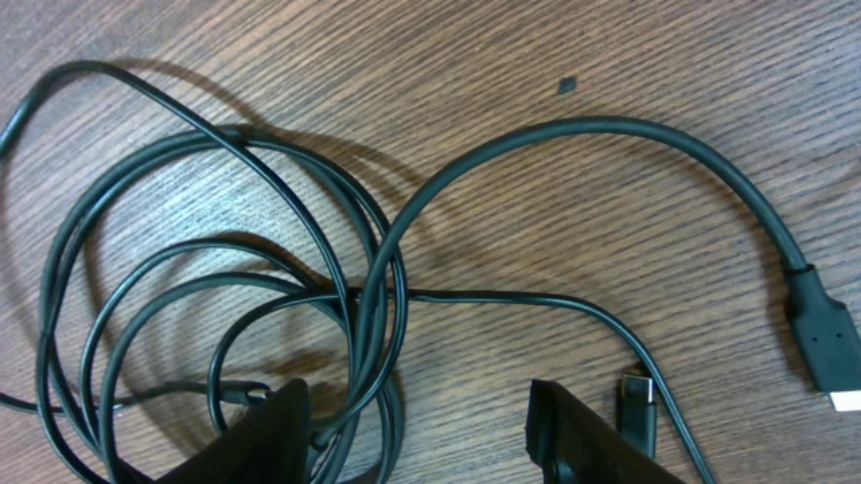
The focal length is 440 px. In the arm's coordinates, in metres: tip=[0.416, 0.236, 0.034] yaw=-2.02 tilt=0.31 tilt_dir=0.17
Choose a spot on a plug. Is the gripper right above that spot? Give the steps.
Plug: at (821, 320)
Where the gripper would land: (451, 329)
Gap right in the picture ≈ 0.096 m
Gap up in the picture ≈ 0.012 m
Picture right, in the arm's axes = (cos(yaw), sin(yaw)) = (cos(-2.02), sin(-2.02)) = (-0.434, -0.901)
Picture up, in the arm's axes = (-sin(yaw), cos(yaw)) = (0.901, -0.434)
Move = gap right × picture right + gap up × picture up = 0.096 × (-0.434, -0.901) + 0.012 × (0.901, -0.434) = (-0.031, -0.092) m
Target = tip + move = (0.416, 0.236) + (-0.031, -0.092) = (0.385, 0.144) m
Distance to move = √((-0.031)² + (-0.092)²) = 0.097 m
Lined up (within 0.02 m)? 0.097 ≥ 0.02, so no
